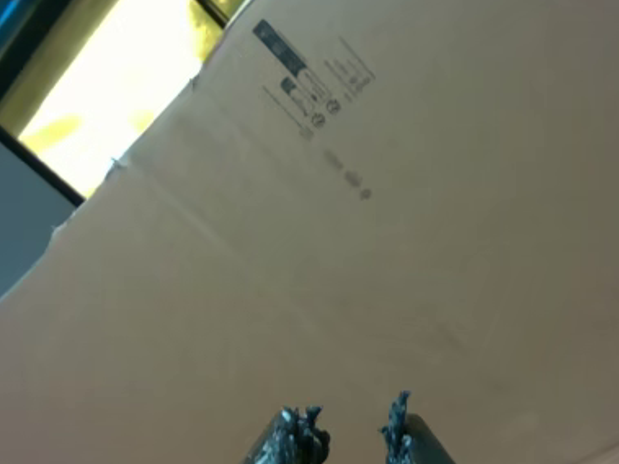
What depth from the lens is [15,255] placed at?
2.82m

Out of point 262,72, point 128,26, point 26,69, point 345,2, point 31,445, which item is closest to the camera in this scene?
point 345,2

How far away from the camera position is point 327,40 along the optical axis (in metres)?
0.57

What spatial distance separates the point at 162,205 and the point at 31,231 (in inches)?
93.38

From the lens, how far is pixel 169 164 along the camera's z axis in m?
0.68

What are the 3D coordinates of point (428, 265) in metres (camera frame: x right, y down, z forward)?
(0.152, 0.042, 0.660)

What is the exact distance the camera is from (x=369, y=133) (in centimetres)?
60.6

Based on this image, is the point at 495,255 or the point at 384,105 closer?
the point at 384,105

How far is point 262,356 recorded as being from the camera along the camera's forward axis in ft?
2.54

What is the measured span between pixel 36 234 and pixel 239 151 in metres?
2.46

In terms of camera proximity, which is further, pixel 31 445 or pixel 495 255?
pixel 31 445

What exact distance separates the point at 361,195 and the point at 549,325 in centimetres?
29.9

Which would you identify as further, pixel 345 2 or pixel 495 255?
pixel 495 255

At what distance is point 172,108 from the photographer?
645 mm

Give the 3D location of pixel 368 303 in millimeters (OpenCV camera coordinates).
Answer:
(79, 95, 701)

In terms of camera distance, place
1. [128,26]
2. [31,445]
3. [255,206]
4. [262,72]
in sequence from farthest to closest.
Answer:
[128,26] → [31,445] → [255,206] → [262,72]

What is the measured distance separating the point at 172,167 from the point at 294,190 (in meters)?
0.16

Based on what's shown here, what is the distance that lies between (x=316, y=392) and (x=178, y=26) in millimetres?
2127

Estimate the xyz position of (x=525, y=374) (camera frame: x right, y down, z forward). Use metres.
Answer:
(0.296, 0.196, 0.698)

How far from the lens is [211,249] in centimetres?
71.5

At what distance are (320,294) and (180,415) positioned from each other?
0.33 m

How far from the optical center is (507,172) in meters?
0.59

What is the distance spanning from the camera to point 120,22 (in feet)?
8.23
